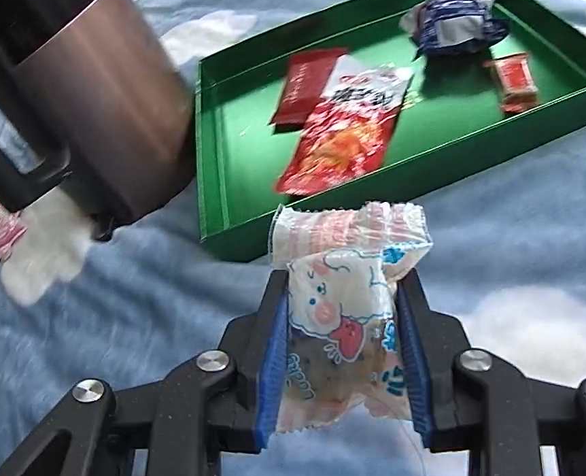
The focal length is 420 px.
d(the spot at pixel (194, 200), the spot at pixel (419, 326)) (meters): 0.239
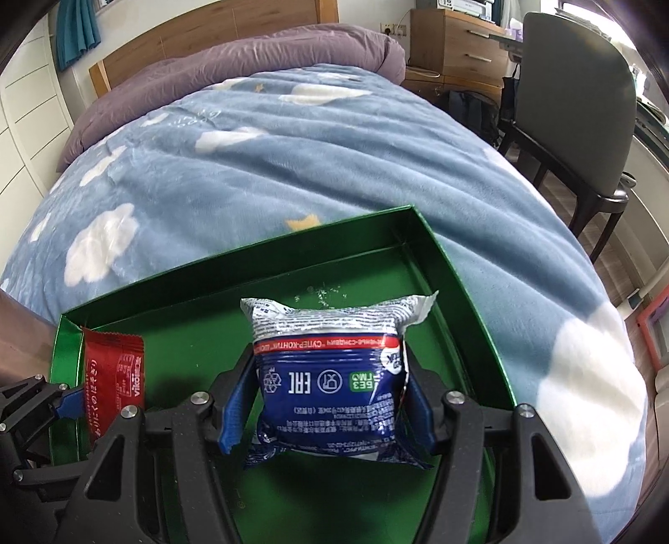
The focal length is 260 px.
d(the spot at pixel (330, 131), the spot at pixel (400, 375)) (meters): 0.280
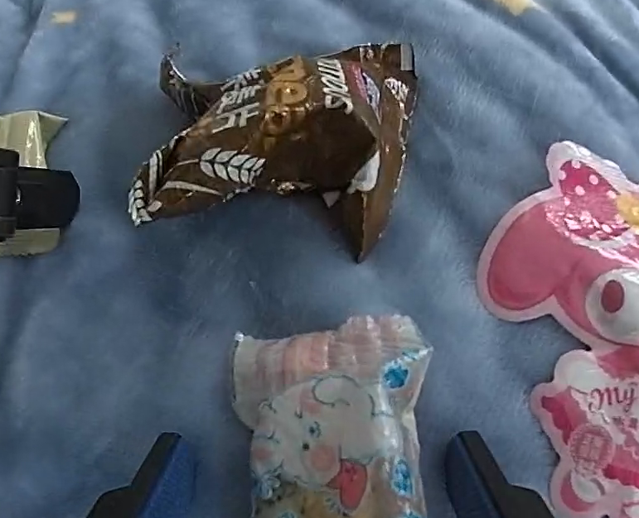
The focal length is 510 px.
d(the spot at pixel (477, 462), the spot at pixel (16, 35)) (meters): 0.290
